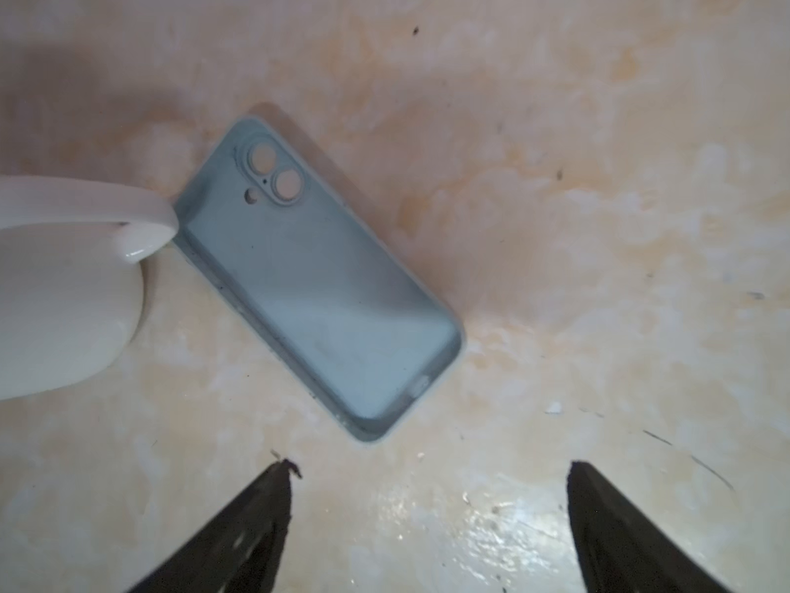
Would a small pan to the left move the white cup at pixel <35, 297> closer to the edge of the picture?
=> no
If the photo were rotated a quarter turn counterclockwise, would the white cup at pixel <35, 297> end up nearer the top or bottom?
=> bottom
